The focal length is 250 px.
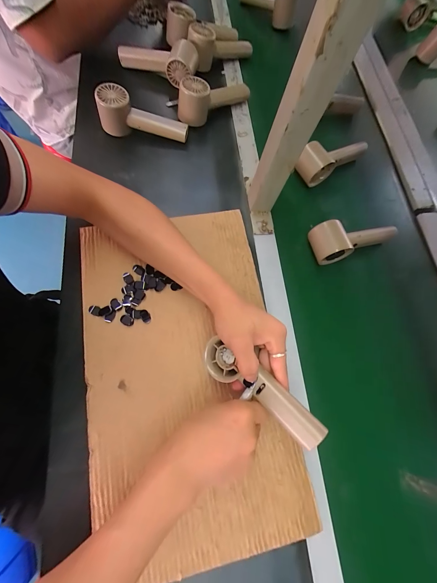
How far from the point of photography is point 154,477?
0.794ft

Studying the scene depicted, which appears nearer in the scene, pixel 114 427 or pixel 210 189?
pixel 114 427

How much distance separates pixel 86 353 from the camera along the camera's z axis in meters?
0.342

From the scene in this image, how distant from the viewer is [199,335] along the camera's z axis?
36.3cm

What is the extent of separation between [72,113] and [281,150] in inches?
24.19

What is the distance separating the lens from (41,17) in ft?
1.371

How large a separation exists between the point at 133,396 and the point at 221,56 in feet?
2.423

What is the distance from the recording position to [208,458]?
0.253 meters

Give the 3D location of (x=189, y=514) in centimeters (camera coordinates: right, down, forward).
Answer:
(-3.6, 27.2, 30.1)

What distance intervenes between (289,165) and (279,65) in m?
0.610

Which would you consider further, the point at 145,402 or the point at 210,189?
the point at 210,189

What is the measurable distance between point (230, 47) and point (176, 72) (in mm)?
159

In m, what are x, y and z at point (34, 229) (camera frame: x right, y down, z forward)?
(-0.505, -0.170, 0.679)

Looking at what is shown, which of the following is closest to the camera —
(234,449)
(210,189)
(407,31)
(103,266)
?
(234,449)

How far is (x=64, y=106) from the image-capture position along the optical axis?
0.623 metres

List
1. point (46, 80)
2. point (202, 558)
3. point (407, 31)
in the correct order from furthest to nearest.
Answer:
point (407, 31)
point (46, 80)
point (202, 558)

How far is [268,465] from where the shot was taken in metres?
0.324

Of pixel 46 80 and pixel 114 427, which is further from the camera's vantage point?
pixel 46 80

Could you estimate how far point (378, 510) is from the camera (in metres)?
0.451

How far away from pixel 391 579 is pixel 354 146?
771 millimetres

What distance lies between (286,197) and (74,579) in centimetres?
57.3

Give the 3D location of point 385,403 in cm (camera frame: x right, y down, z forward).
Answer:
(33.0, 22.1, 48.5)

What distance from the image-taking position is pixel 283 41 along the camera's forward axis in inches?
26.91
